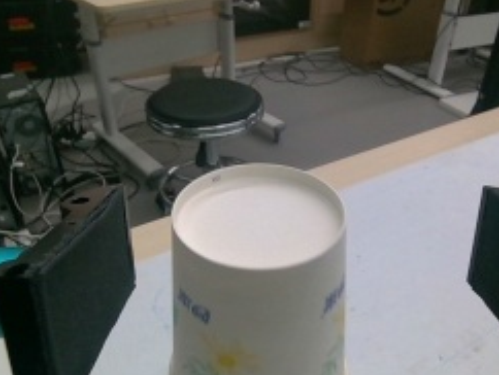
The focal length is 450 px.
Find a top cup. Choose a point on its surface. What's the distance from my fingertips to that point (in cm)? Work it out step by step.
Where the fingertips would meet: pixel (300, 235), depth ≈ 11.4 cm
Top cup: pixel (258, 268), depth ≈ 11.9 cm
Forward = object depth - fingertip depth = 11.9 - 11.4 = 0.5 cm
Right of the fingertips ≈ -1.0 cm
Down from the fingertips ≈ 0.9 cm
Total distance = sqrt(forward^2 + right^2 + down^2) = sqrt(0.5^2 + (-1.0)^2 + 0.9^2) = 1.4 cm
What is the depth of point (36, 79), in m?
2.458
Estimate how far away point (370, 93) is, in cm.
234.2
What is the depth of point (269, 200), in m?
0.146
